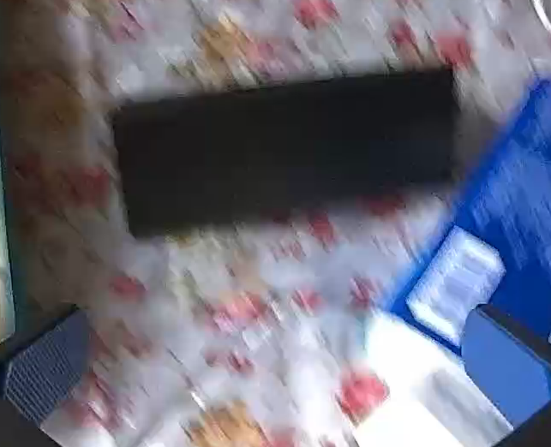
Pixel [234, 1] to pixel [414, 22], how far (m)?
0.107 m

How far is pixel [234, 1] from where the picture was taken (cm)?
35.7 cm

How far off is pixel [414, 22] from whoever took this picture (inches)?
14.0 in

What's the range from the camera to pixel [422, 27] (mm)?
355 mm

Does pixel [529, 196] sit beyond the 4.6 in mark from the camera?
Yes

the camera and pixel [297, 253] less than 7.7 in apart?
No

